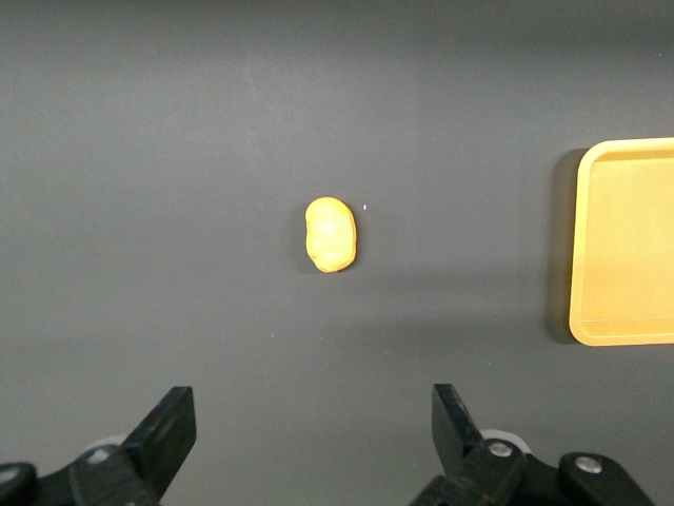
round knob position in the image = not in the image
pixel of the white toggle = no white toggle visible
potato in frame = yes
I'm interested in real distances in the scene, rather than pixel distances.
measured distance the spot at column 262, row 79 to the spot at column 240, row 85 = 2.9 cm
